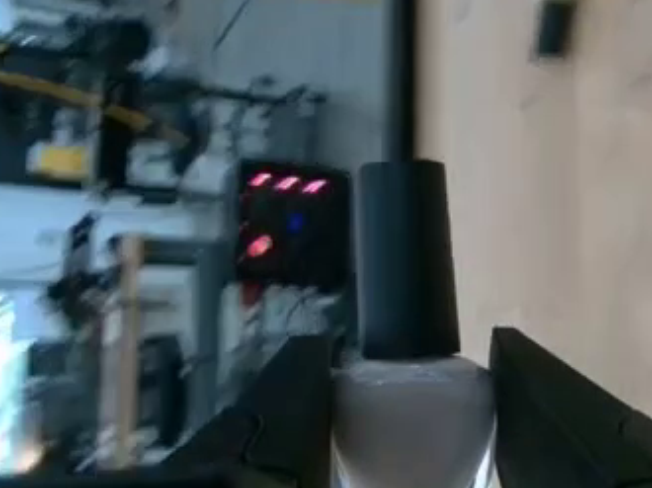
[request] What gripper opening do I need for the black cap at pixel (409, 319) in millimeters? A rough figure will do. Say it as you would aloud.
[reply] fourteen millimetres
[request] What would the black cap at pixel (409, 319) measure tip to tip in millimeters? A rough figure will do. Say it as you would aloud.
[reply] thirty millimetres
